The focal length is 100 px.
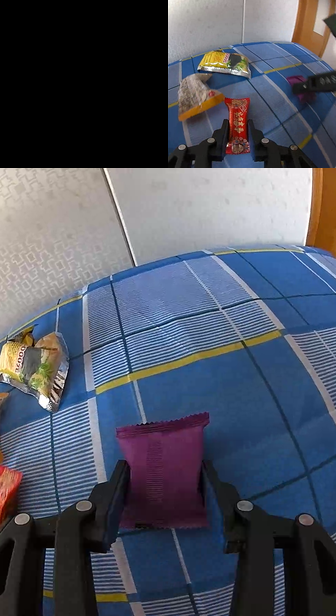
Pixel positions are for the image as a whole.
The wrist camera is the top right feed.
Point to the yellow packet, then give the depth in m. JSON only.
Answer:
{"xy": [225, 62], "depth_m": 0.187}

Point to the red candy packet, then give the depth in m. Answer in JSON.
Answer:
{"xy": [237, 125], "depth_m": 0.101}

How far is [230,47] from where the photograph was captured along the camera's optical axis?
0.300 m

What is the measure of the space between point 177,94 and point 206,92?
3.19 inches

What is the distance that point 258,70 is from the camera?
21.8cm

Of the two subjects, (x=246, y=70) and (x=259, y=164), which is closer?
(x=259, y=164)

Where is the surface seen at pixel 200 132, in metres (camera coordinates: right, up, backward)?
(-0.068, -0.063, -0.102)

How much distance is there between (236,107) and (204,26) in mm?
296

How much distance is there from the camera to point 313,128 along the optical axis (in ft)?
0.418

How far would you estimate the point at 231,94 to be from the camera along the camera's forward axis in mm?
156

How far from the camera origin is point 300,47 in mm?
433

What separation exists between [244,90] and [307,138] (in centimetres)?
13.5

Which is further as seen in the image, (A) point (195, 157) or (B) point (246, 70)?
(B) point (246, 70)

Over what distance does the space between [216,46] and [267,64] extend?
0.209 metres

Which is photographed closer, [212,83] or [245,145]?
[245,145]

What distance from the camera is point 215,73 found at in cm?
19.2

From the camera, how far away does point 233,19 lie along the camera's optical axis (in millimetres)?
292

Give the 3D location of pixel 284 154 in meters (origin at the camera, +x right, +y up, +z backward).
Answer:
(0.028, -0.054, -0.058)

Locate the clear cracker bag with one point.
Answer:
[197, 95]

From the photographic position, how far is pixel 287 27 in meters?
0.459
